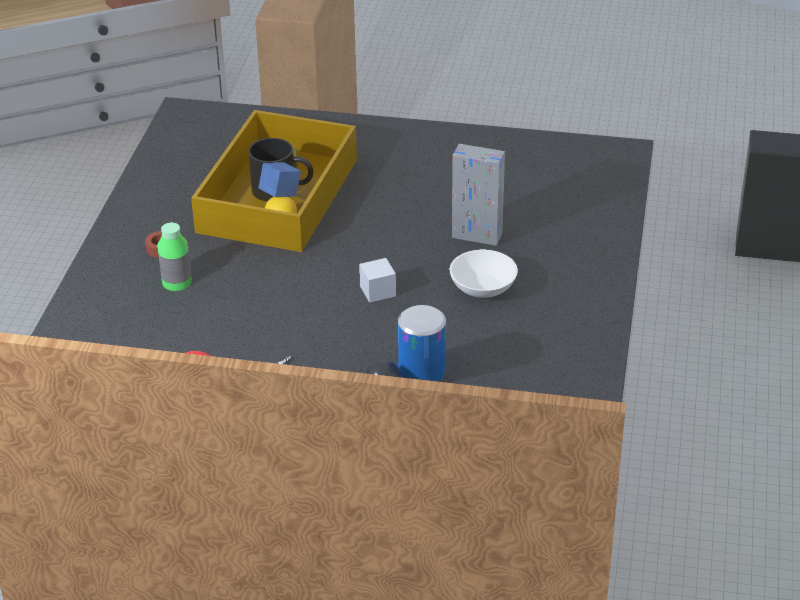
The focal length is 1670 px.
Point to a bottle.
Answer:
(174, 258)

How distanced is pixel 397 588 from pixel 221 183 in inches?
33.44

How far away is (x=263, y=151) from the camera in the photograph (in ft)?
9.907

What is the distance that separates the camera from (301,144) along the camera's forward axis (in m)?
3.117

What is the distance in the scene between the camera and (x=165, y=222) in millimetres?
2959

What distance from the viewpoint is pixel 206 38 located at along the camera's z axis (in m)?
4.761

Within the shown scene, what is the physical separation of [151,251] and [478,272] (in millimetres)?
565

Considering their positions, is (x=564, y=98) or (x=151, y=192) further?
(x=564, y=98)

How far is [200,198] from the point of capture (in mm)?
2885

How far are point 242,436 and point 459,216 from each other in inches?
26.25

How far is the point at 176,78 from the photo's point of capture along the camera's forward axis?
15.754 feet

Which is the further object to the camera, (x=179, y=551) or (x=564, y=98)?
(x=564, y=98)

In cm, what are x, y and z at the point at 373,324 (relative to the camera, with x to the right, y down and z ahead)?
(-4.3, 4.0, 272.7)

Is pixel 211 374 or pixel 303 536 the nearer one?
pixel 211 374

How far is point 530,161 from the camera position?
121.97 inches

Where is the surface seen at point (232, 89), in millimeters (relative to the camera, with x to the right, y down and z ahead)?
(-501, -629, 4979)

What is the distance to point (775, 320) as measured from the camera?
408.9 cm

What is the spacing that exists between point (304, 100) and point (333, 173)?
1205mm

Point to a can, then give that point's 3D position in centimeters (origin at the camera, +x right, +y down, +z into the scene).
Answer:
(422, 343), at (3.4, 6.6, 254.5)
